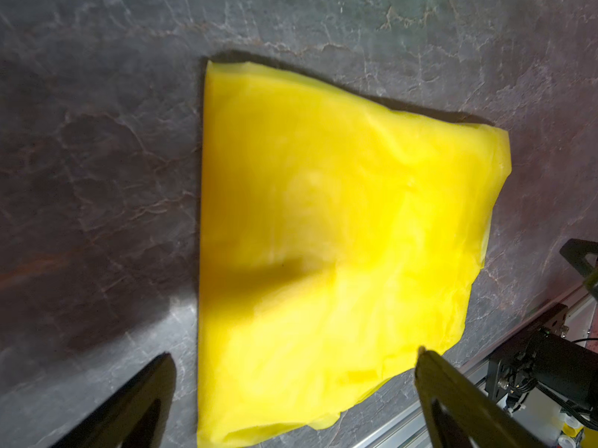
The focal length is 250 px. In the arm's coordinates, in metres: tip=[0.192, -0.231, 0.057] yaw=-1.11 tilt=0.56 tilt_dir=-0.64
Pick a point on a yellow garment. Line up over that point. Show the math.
Yellow garment: pixel (349, 193)
Spot straight below the gripper: (262, 314)
Gap right in the image ~ 0.051 m
Gap up in the image ~ 0.053 m
Image right, in the arm's axes = (cos(yaw), sin(yaw)) = (cos(-1.11), sin(-1.11)) = (0.445, -0.896)
Image up, in the arm's axes = (-sin(yaw), cos(yaw)) = (0.896, 0.445)
Move = gap right * image right + gap up * image up = 0.051 * (0.445, -0.896) + 0.053 * (0.896, 0.445) = (0.070, -0.022) m
Target = tip + move = (0.192, -0.231) + (0.070, -0.022) = (0.262, -0.253) m
Length of the move = sqrt(0.070**2 + (-0.022)**2) = 0.073 m
Lined up before the move (within 0.02 m)? 0.073 >= 0.02, so no
